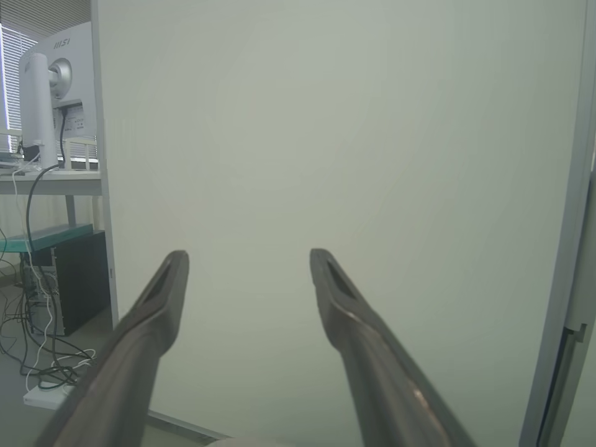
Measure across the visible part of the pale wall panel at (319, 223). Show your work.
Real size ≈ 95.8 cm
Opposite edges: (112, 223), (560, 223)
Apparent size = 560 − 112 = 448 px
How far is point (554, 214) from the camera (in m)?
0.482
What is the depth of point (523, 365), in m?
0.530
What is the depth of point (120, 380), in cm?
6.1
